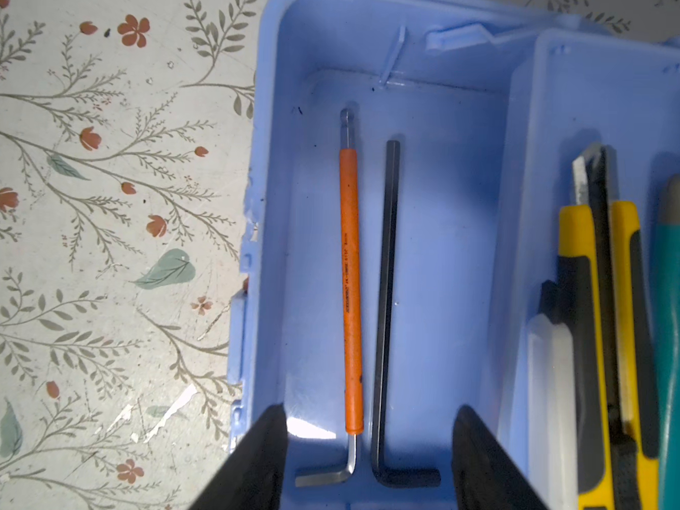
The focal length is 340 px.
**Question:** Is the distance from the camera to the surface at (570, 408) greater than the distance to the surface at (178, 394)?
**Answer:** No.

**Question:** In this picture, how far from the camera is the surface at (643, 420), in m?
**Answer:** The surface at (643, 420) sits about 0.131 meters away.

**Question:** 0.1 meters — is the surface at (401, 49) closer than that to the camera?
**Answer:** No.

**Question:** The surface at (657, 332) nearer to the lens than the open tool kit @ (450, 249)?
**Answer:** Yes.

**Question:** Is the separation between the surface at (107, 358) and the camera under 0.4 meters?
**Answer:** Yes.

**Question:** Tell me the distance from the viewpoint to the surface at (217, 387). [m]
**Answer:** Estimated at 0.219 meters.

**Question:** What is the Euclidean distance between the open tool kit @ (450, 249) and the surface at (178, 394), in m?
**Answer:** Estimated: 0.182 meters.

